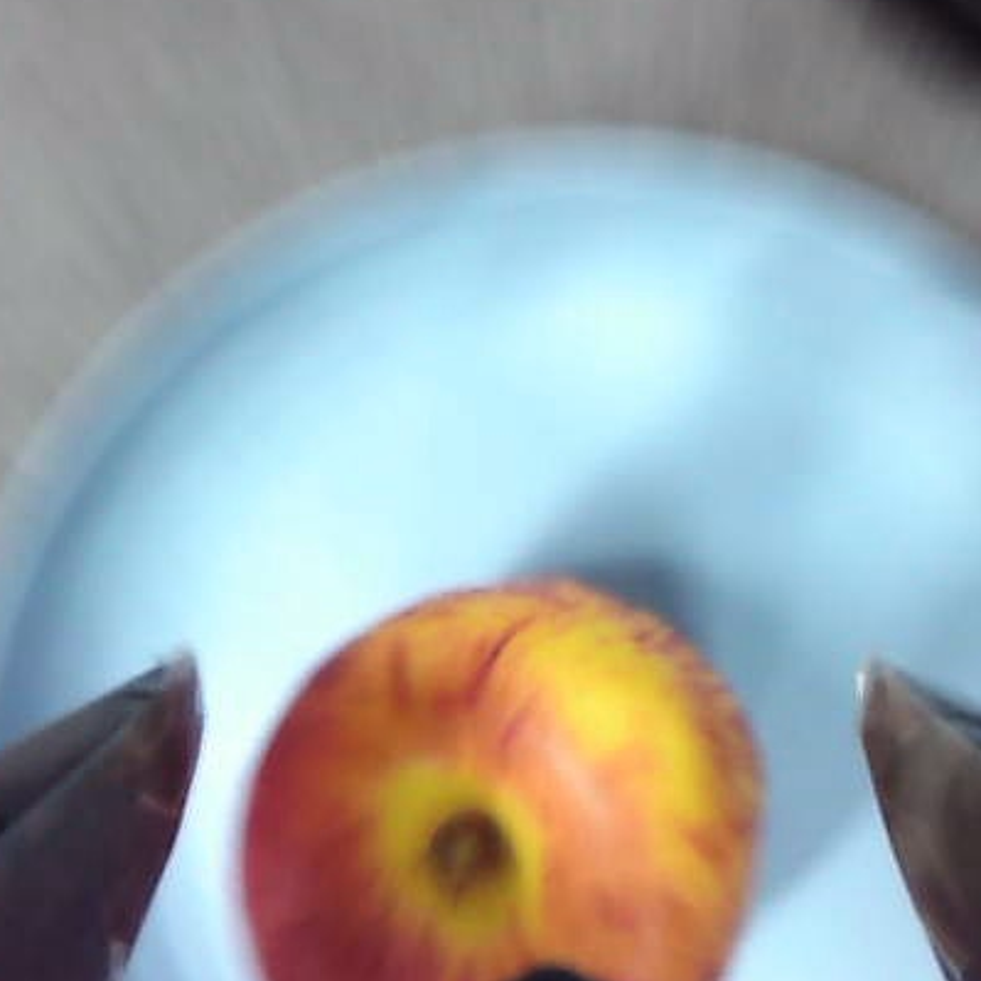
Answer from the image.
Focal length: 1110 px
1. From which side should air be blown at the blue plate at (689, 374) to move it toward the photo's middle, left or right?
right
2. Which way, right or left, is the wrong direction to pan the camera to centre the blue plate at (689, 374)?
left
